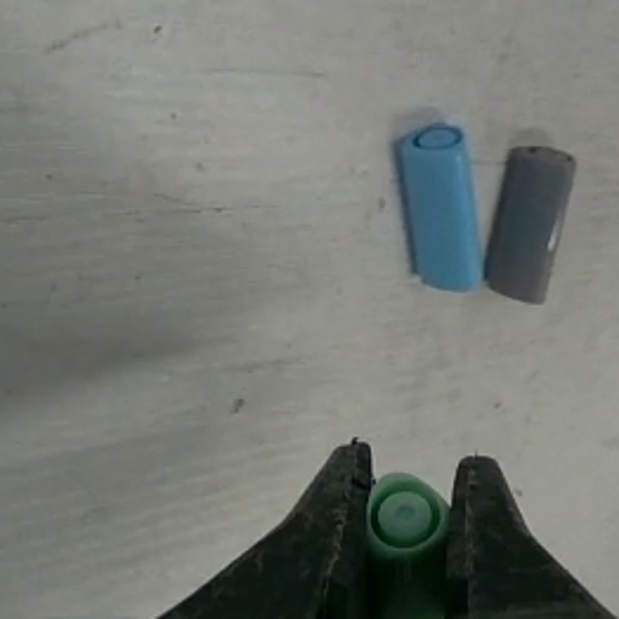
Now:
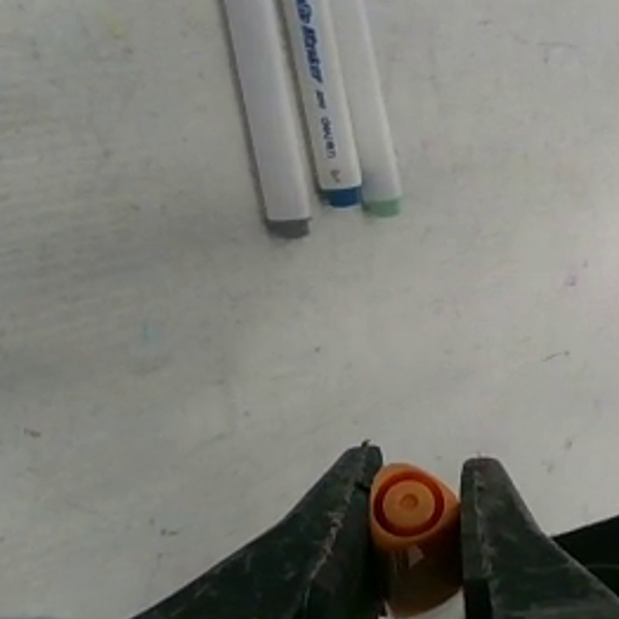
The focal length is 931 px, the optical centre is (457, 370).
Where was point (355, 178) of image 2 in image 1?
out of view
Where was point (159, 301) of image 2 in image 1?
out of view
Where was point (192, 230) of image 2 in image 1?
out of view
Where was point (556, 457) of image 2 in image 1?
out of view
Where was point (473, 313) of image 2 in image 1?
out of view
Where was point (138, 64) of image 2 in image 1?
out of view
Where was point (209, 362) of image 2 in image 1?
out of view
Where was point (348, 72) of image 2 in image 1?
out of view
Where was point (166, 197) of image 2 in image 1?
out of view
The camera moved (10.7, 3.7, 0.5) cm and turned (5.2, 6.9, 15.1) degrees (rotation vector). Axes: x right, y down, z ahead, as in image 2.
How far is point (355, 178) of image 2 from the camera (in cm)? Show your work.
Same point in image 1: out of view, so can't triangulate
Depth ~ 28.7 cm
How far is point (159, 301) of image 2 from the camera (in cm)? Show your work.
Same point in image 1: out of view, so can't triangulate
Depth ~ 25.8 cm
